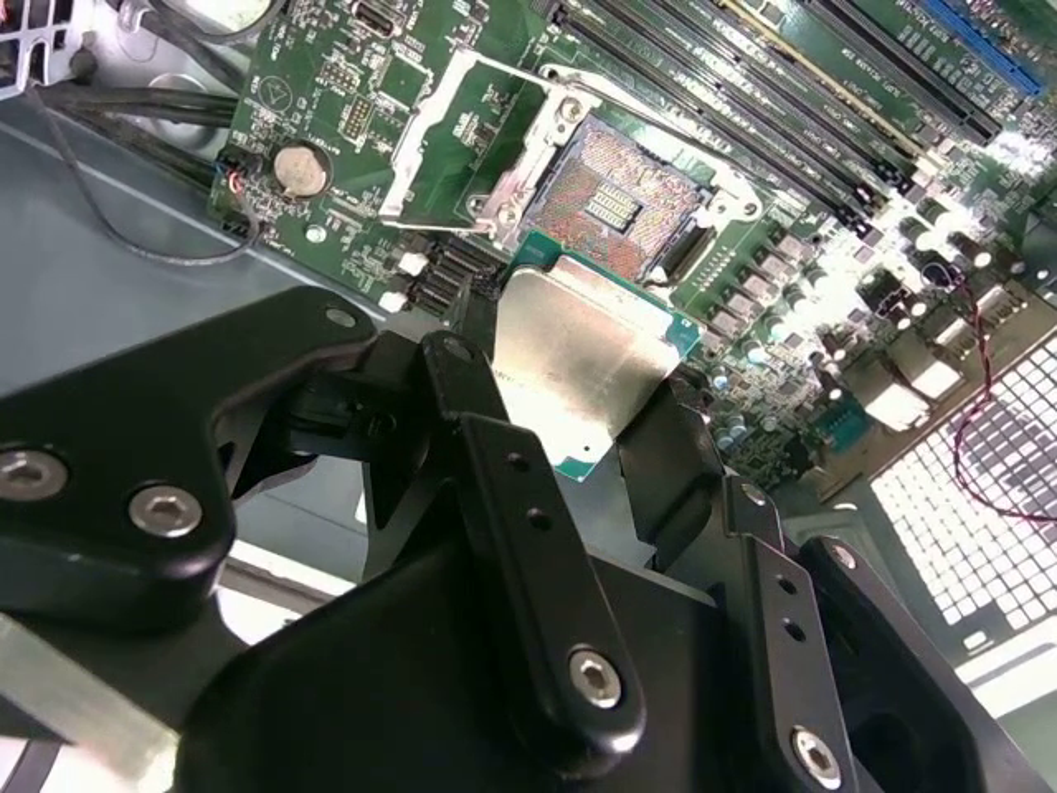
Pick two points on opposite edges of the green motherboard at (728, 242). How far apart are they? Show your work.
True span ≈ 31.3 cm
Edge pixels: (266, 242), (1021, 242)
Span in pixels = 1021 - 266 = 755 px
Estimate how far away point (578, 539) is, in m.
0.080
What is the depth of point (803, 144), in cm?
24.3
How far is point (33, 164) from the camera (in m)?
0.239
